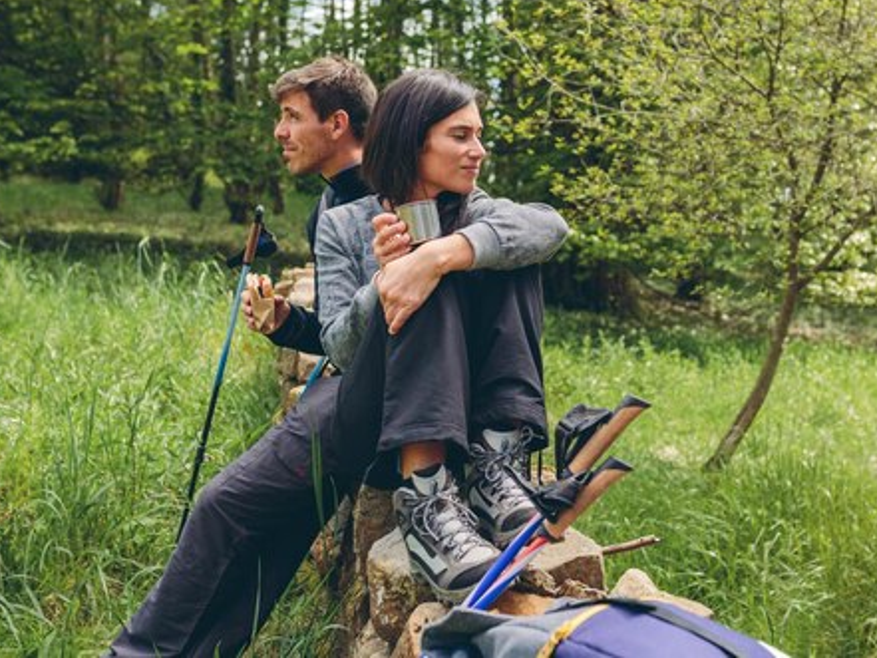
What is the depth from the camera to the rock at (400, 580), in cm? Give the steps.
Edges: (395, 529), (394, 643)
Actual span across the view ≈ 24.9 cm
Apparent span = sqrt((395 - 394)^2 + (643 - 529)^2) = 114 px
Focal length ≈ 1000 px
Distance = focal length * actual span / apparent span = 1000 * 24.9 / 114 = 218.4 cm
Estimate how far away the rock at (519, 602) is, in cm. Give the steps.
Edges: (497, 599), (552, 606)
Actual span across the view ≈ 10.8 cm
Apparent span = sqrt((552 - 497)^2 + (606 - 599)^2) = 55 px
Distance = focal length * actual span / apparent span = 1000 * 10.8 / 55 = 196.4 cm
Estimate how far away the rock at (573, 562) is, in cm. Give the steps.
Edges: (530, 564), (604, 564)
Actual span across the view ≈ 16.3 cm
Apparent span = 604 - 530 = 74 px
Distance = focal length * actual span / apparent span = 1000 * 16.3 / 74 = 220.3 cm
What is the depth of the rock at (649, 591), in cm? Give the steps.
Edges: (610, 589), (713, 614)
Actual span across the view ≈ 23.3 cm
Apparent span = sqrt((713 - 610)^2 + (614 - 589)^2) = 106 px
Distance = focal length * actual span / apparent span = 1000 * 23.3 / 106 = 219.8 cm
